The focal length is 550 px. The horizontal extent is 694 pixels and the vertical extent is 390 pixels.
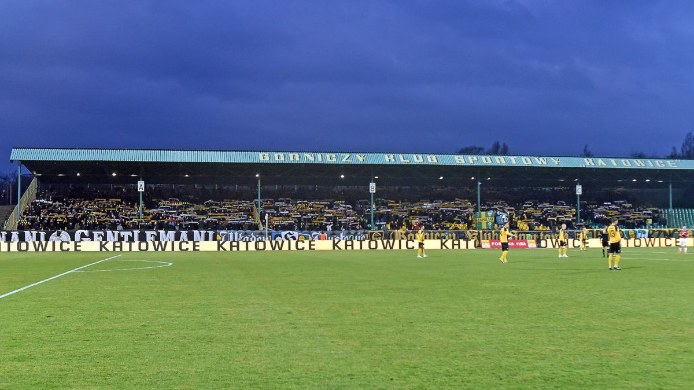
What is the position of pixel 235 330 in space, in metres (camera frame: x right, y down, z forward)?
(-1.80, 2.20, 8.97)

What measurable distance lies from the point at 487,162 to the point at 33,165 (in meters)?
46.0

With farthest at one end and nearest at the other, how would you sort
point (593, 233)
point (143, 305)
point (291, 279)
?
point (593, 233)
point (291, 279)
point (143, 305)

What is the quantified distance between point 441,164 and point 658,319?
4708 cm

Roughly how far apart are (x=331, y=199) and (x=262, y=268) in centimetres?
4806

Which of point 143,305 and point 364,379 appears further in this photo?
point 143,305

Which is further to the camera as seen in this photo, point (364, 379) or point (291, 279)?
point (291, 279)

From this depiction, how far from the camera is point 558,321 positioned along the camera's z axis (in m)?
9.72

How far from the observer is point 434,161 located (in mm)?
56469

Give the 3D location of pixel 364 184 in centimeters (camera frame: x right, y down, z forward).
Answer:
(227, -135, 7375)

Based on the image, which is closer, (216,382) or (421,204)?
(216,382)

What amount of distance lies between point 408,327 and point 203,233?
43.7 m

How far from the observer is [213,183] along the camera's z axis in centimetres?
6969

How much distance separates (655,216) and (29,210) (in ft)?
246

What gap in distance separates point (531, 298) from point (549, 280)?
4707 millimetres

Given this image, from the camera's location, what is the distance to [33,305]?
467 inches

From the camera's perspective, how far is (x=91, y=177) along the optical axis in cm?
6488

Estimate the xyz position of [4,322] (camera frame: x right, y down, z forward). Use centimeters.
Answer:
(-602, 223, 973)

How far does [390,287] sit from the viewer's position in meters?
15.4

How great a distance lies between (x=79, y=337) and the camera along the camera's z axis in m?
8.41

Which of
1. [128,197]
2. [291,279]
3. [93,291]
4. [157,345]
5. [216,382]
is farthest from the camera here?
[128,197]

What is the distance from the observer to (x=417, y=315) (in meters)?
10.4

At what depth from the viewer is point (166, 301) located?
1253 centimetres
